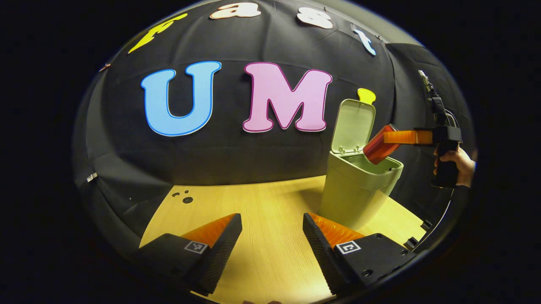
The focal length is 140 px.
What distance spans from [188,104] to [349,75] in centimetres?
64.3

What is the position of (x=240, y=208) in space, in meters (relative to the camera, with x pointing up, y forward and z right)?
(-0.240, 0.483, -0.120)

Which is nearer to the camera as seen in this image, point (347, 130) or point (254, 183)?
point (347, 130)

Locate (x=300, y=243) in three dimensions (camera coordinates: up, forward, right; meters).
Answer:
(-0.305, 0.319, 0.090)

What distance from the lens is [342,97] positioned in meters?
0.455

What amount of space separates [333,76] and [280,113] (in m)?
0.289

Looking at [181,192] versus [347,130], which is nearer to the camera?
[347,130]

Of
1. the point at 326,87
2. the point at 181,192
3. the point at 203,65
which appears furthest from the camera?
the point at 181,192

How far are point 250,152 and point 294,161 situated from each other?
203 millimetres

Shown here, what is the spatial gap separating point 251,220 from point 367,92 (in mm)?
814

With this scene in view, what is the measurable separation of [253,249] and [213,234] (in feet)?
1.031

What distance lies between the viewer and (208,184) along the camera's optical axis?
58.4 cm

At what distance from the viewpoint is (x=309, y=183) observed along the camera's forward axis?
66.2 centimetres

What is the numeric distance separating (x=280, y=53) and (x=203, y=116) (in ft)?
1.191

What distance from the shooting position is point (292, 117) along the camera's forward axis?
18.20 inches

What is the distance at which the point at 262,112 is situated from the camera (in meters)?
0.434

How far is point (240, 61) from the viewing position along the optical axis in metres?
0.334

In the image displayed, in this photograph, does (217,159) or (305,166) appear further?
(305,166)

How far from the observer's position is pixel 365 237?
0.206ft

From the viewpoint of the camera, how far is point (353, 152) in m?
0.409

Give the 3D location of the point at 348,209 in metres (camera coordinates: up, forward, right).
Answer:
(-0.176, 0.306, 0.217)

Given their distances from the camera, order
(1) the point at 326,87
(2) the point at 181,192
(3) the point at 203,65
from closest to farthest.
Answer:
(3) the point at 203,65 → (1) the point at 326,87 → (2) the point at 181,192

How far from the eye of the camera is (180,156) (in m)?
0.453
